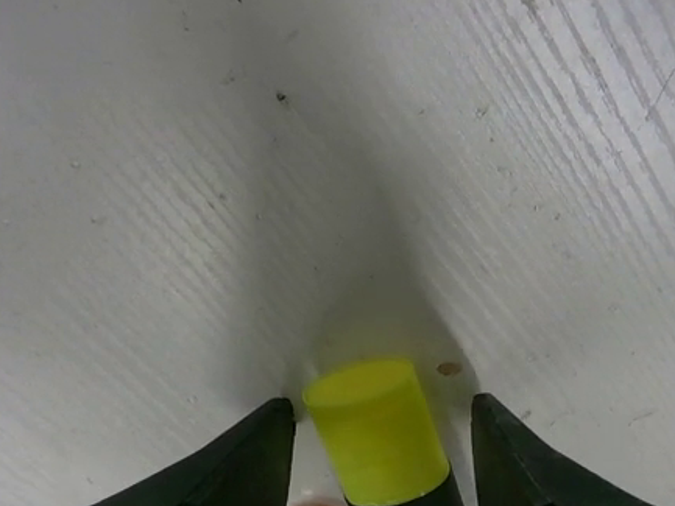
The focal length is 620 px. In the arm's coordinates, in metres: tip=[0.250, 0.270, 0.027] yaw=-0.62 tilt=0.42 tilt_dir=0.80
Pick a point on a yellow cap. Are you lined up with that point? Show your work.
Yellow cap: at (401, 495)
Going straight down, the gripper lands at: (382, 407)
Gap right in the picture ≈ 0.003 m
Gap up in the picture ≈ -0.011 m
Picture right, in the arm's axes = (cos(yaw), sin(yaw)) = (cos(-0.62), sin(-0.62)) = (0.814, -0.581)
Picture up, in the arm's axes = (-sin(yaw), cos(yaw)) = (0.581, 0.814)
Move = gap right × picture right + gap up × picture up = 0.003 × (0.814, -0.581) + (-0.011) × (0.581, 0.814) = (-0.004, -0.011) m
Goal = tip + move = (0.250, 0.270) + (-0.004, -0.011) = (0.246, 0.259) m
Length of the move = √((-0.004)² + (-0.011)²) = 0.012 m
Lined up (within 0.02 m)? 0.012 < 0.02, so yes
